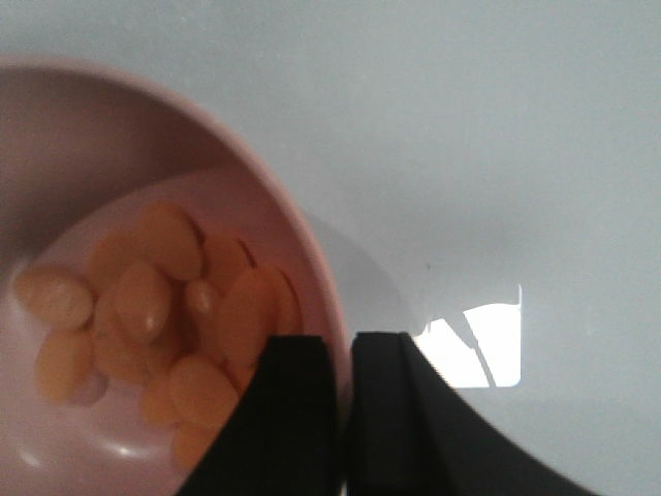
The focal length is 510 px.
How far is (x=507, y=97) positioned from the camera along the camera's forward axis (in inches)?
6.08

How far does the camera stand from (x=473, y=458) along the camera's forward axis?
7.0 cm

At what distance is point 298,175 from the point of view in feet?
0.53

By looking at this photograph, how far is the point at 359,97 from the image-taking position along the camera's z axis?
157 mm

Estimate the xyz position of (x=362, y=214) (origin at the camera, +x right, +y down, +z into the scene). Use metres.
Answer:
(0.011, -0.007, 0.163)

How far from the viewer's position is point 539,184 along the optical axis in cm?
15.8

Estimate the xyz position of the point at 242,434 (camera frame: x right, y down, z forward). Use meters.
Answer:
(-0.013, 0.031, 0.079)

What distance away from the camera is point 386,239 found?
0.16 meters

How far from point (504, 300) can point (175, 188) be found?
10.8 centimetres

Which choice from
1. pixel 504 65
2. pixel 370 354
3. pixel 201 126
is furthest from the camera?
pixel 504 65

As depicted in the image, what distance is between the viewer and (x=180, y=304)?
0.16 metres

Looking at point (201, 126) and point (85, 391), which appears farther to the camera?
point (85, 391)

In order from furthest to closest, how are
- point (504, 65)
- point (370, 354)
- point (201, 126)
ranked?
point (504, 65) → point (201, 126) → point (370, 354)

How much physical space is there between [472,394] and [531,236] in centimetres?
5.5

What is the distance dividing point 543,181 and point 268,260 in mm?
88

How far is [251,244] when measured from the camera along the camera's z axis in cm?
15.0

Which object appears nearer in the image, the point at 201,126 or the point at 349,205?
the point at 201,126

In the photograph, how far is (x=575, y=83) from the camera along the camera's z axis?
153 mm

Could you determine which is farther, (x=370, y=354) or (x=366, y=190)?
(x=366, y=190)

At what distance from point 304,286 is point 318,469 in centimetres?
7.3

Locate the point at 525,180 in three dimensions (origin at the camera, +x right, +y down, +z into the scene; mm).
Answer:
(61, -17, 158)

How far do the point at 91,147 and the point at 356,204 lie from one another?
7.8 cm

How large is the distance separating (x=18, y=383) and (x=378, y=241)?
0.12 meters
